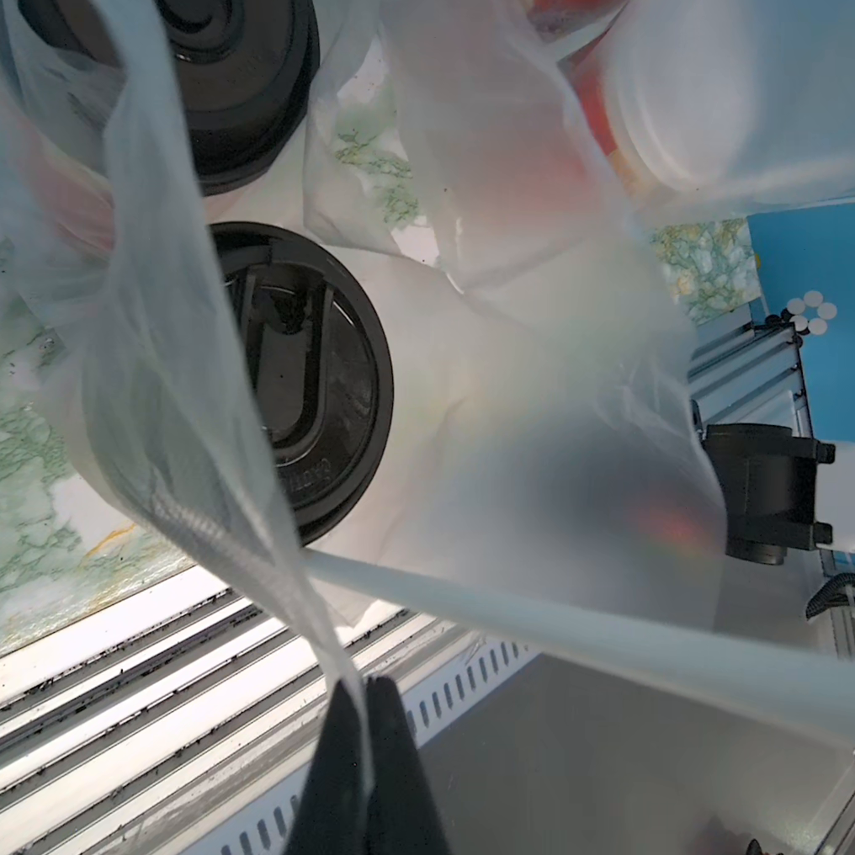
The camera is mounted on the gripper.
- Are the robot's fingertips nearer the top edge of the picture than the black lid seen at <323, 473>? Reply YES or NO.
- NO
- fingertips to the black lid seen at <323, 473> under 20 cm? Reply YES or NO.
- YES
